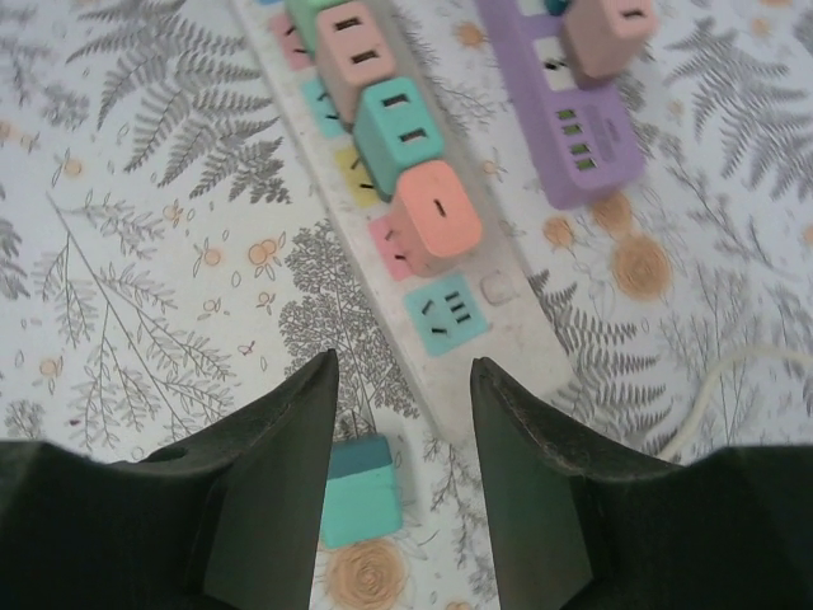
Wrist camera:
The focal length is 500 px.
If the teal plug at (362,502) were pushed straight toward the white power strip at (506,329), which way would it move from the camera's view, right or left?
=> right
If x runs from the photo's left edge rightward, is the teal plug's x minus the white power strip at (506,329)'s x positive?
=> no
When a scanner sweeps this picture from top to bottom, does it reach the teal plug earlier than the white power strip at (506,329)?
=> no
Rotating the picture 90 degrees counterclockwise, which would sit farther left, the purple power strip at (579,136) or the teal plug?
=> the purple power strip
